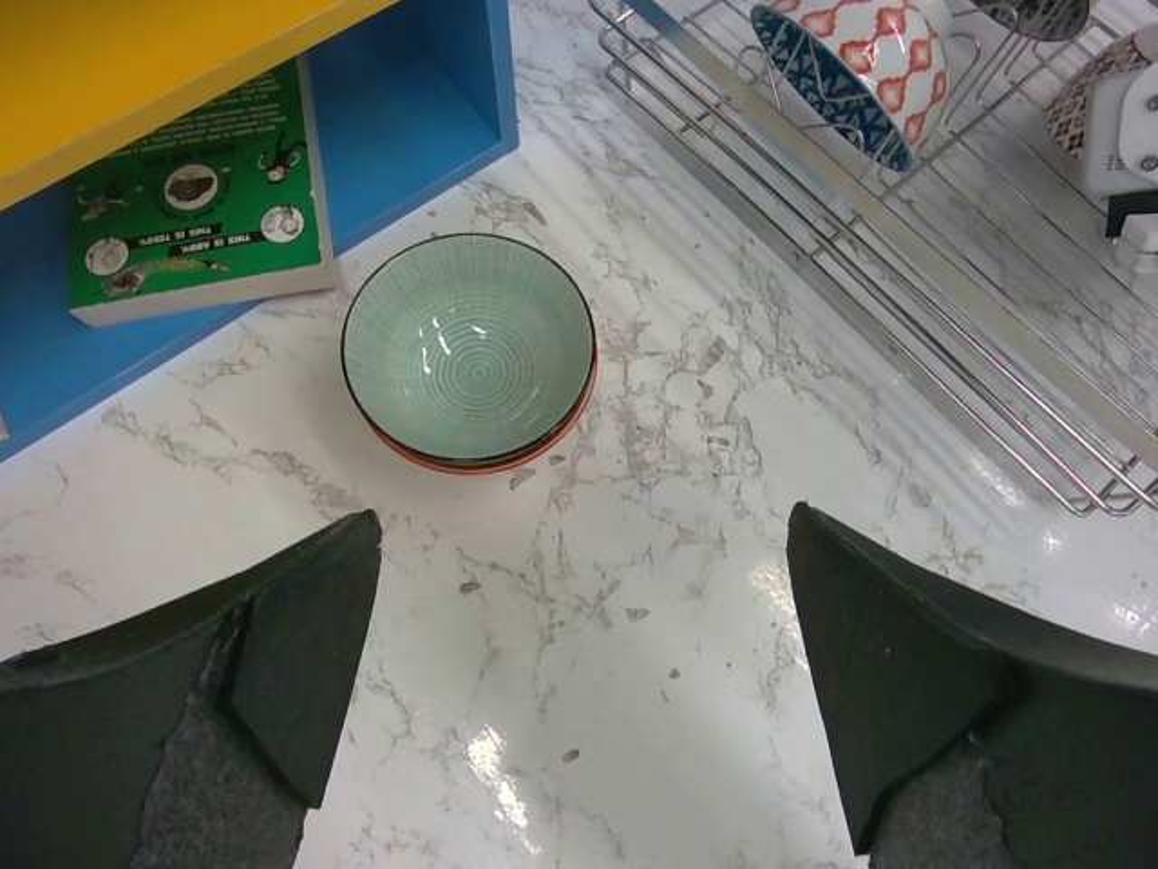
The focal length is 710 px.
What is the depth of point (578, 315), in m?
0.330
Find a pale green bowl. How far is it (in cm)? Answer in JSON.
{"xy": [467, 339], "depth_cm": 36.5}
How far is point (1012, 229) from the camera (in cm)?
43.3
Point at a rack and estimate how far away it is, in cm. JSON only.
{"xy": [1039, 299], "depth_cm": 41.9}
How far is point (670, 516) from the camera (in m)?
0.372
